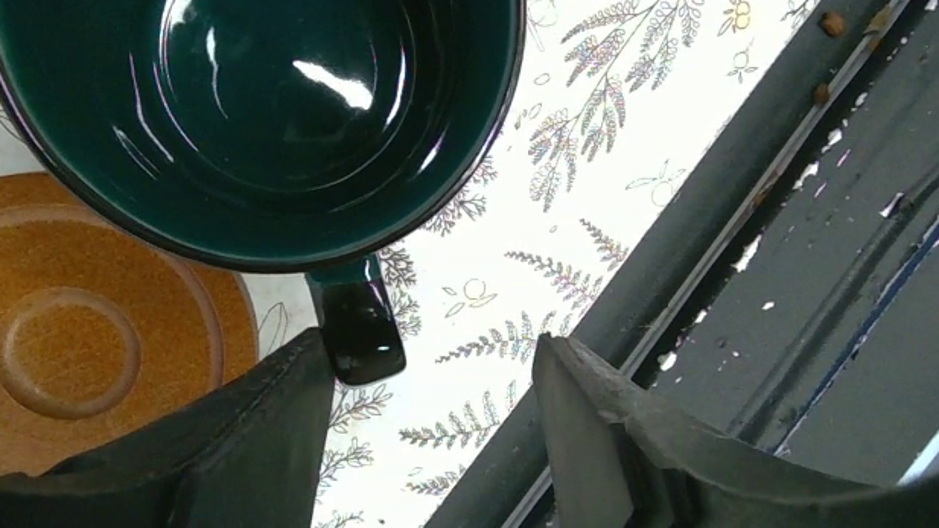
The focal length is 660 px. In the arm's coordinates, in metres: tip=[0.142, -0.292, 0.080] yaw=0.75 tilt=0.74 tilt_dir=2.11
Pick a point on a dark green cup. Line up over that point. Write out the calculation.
Dark green cup: at (251, 49)
Going straight down, the gripper lands at: (399, 293)
Offset right in the image ~ -0.039 m
Offset up in the image ~ 0.067 m
Image right, in the arm's axes = (cos(yaw), sin(yaw)) = (cos(0.75), sin(0.75)) = (0.732, 0.682)
Image up, in the arm's axes = (-sin(yaw), cos(yaw)) = (-0.682, 0.732)
Move = offset right * image right + offset up * image up = -0.039 * (0.732, 0.682) + 0.067 * (-0.682, 0.732) = (-0.074, 0.022) m
New position = tip + move = (0.142, -0.292) + (-0.074, 0.022) = (0.068, -0.270) m
Length of the move = sqrt((-0.074)**2 + 0.022**2) = 0.077 m
Lined up before the move (within 0.02 m)? 0.077 >= 0.02, so no
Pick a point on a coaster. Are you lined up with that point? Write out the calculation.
Coaster: at (41, 333)
Going straight down, the gripper lands at: (399, 293)
Offset right in the image ~ -0.107 m
Offset up in the image ~ -0.007 m
Image right, in the arm's axes = (cos(yaw), sin(yaw)) = (cos(0.75), sin(0.75)) = (0.732, 0.682)
Image up, in the arm's axes = (-sin(yaw), cos(yaw)) = (-0.682, 0.732)
Move = offset right * image right + offset up * image up = -0.107 * (0.732, 0.682) + (-0.007) * (-0.682, 0.732) = (-0.074, -0.078) m
New position = tip + move = (0.142, -0.292) + (-0.074, -0.078) = (0.068, -0.370) m
Length of the move = sqrt((-0.074)**2 + (-0.078)**2) = 0.108 m
Lined up (within 0.02 m)? 0.108 >= 0.02, so no
